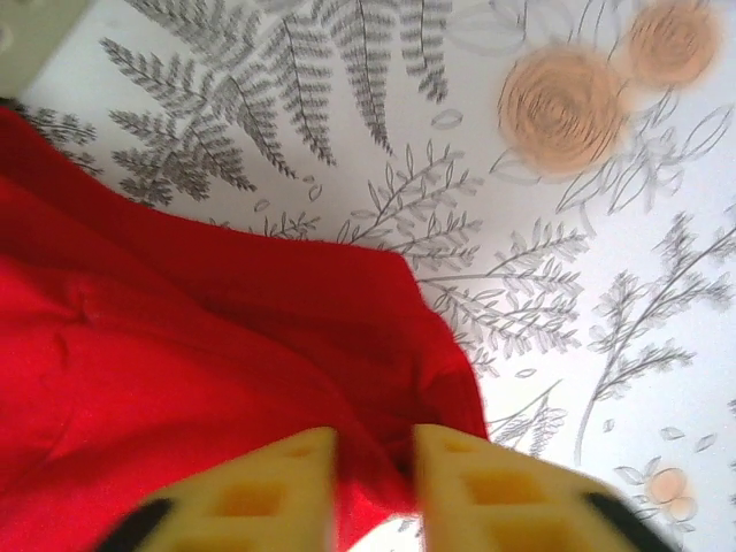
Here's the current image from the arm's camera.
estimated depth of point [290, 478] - 2.8 inches.
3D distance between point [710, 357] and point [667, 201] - 2.1 inches.
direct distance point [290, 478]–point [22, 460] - 4.0 inches.
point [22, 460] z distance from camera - 4.9 inches.
